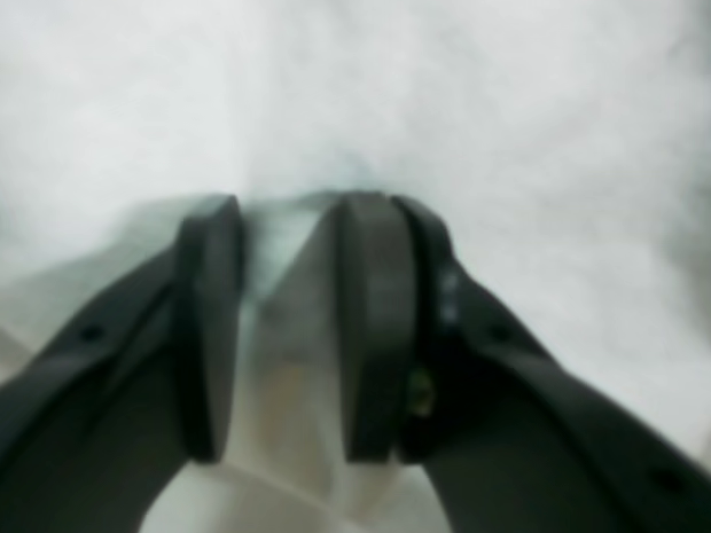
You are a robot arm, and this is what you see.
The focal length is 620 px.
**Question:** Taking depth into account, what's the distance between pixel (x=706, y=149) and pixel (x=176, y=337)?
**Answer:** around 0.102 meters

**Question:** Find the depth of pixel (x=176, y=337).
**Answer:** around 0.084 meters

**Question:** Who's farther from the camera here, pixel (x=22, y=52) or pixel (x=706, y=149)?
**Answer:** pixel (x=706, y=149)

